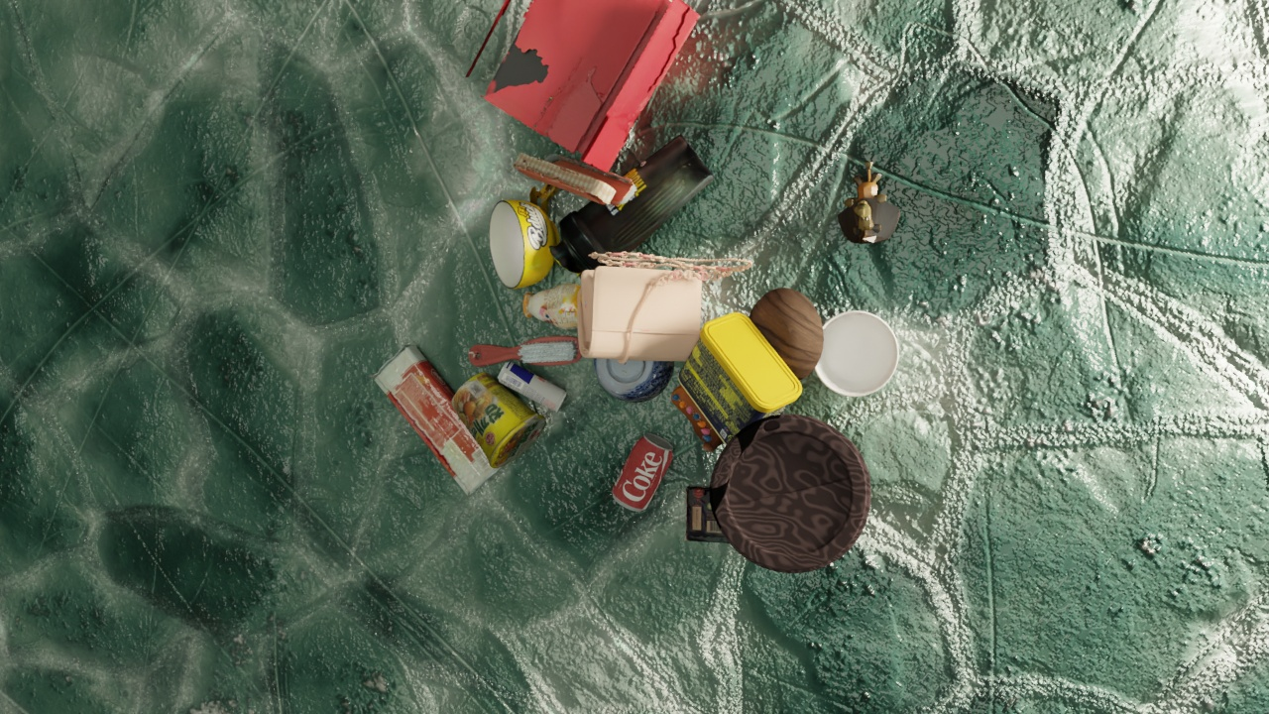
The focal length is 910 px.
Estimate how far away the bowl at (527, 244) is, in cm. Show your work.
Opposite edges: (522, 200), (522, 288)
Physical span parallel to the image plane ≈ 11.7 cm
Span in pixels = 288 - 200 = 88 px
Depth = focal length × physical span / span in pixels = 910 × 11.7 / 88 = 121.0 cm
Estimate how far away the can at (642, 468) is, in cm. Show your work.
Opposite edges: (660, 437), (625, 508)
Physical span parallel to the image plane ≈ 10.6 cm
Span in pixels = √((660 - 625)² + (508 - 437)²) = 79 px
Depth = focal length × physical span / span in pixels = 910 × 10.6 / 79 = 122.1 cm
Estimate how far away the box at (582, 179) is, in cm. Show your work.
Opposite edges: (516, 158), (633, 197)
Physical span parallel to the image plane ≈ 15.6 cm
Span in pixels = √((633 - 516)² + (197 - 158)²) = 123 px
Depth = focal length × physical span / span in pixels = 910 × 15.6 / 123 = 115.4 cm
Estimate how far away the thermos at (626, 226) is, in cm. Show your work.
Opposite edges: (558, 262), (702, 160)
Physical span parallel to the image plane ≈ 22.6 cm
Span in pixels = √((702 - 558)² + (262 - 160)²) = 176 px
Depth = focal length × physical span / span in pixels = 910 × 22.6 / 176 = 116.9 cm
